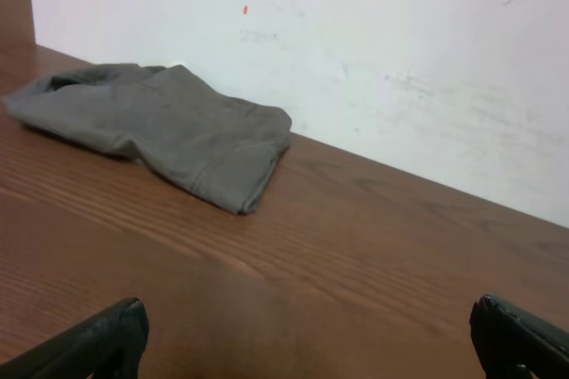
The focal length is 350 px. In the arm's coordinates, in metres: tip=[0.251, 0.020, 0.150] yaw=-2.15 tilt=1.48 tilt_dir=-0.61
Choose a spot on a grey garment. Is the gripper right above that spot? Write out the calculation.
Grey garment: at (145, 113)
Spot straight below the gripper: below the picture
Gap right in the picture ≈ -0.176 m
Gap up in the picture ≈ 0.350 m
Picture right, in the arm's axes = (cos(yaw), sin(yaw)) = (cos(-2.15), sin(-2.15)) = (-0.547, -0.837)
Picture up, in the arm's axes = (-sin(yaw), cos(yaw)) = (0.837, -0.547)
Move = gap right × picture right + gap up × picture up = -0.176 × (-0.547, -0.837) + 0.350 × (0.837, -0.547) = (0.389, -0.044) m
New position = tip + move = (0.251, 0.020) + (0.389, -0.044) = (0.640, -0.024) m
Distance to move = √(0.389² + (-0.044)²) = 0.391 m
Lined up (within 0.02 m)? 0.391 ≥ 0.02, so no
